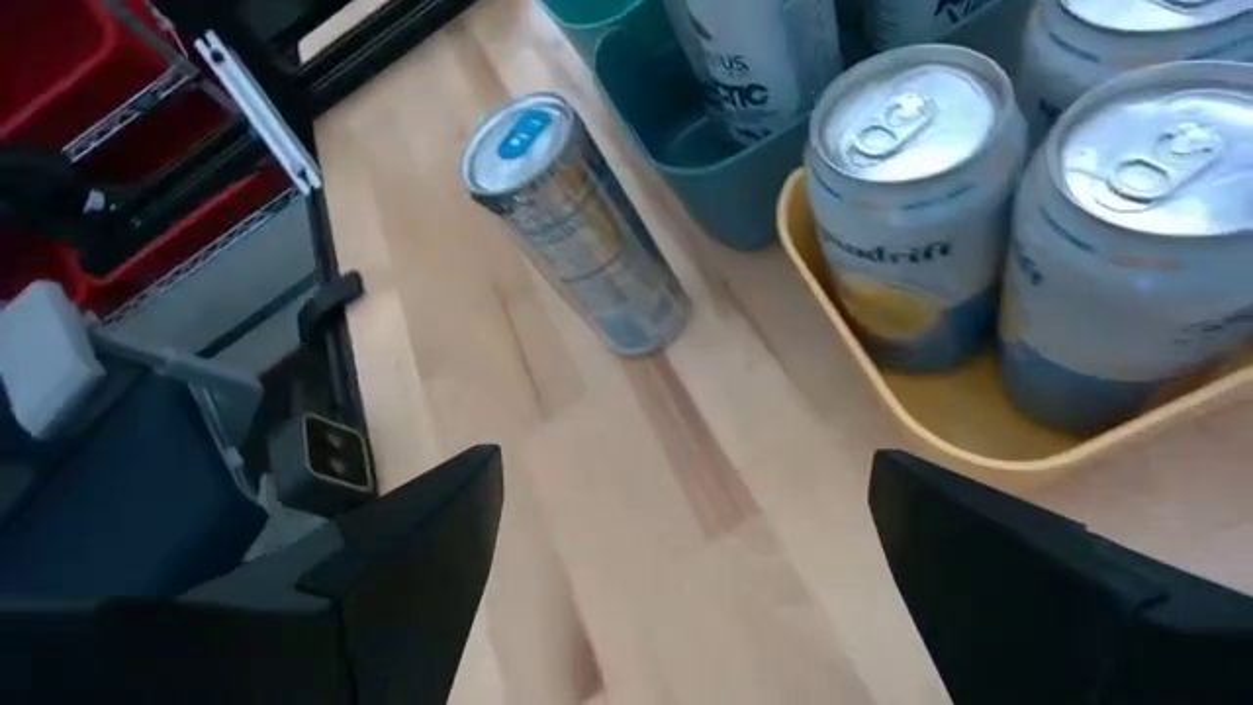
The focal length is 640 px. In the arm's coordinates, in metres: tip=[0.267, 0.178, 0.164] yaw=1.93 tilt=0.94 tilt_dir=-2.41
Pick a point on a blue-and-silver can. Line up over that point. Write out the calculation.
Blue-and-silver can: pixel (1128, 281)
Spot straight below the gripper: (852, 591)
Error right in the image: about 0.091 m
Error up in the image: about 0.054 m
Image right, in the arm's axes = (cos(yaw), sin(yaw)) = (cos(1.93), sin(1.93)) = (-0.352, 0.936)
Image up, in the arm's axes = (-sin(yaw), cos(yaw)) = (-0.936, -0.352)
Move = error right * image right + error up * image up = 0.091 * (-0.352, 0.936) + 0.054 * (-0.936, -0.352) = (-0.083, 0.066) m
Goal = tip + move = (0.267, 0.178) + (-0.083, 0.066) = (0.184, 0.244) m
Length of the move = sqrt((-0.083)^2 + 0.066^2) = 0.106 m
Already lined up (within 0.02 m)? 0.106 >= 0.02, so no
